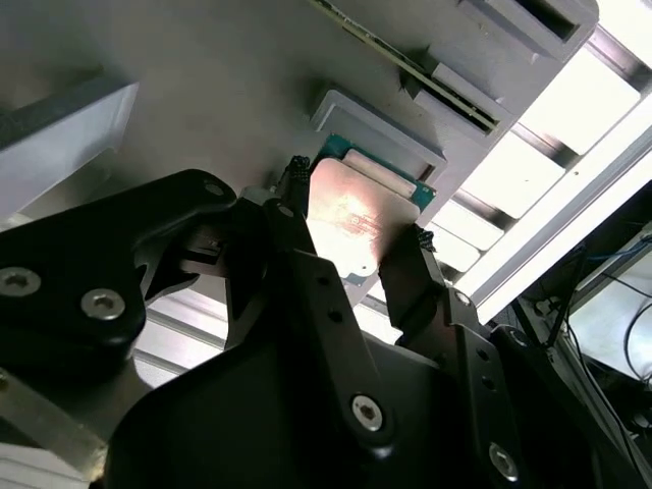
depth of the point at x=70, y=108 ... 0.131 m
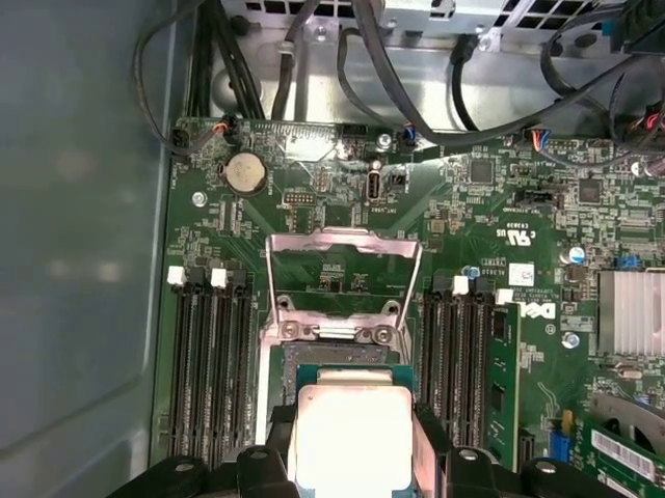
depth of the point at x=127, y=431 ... 0.188 m
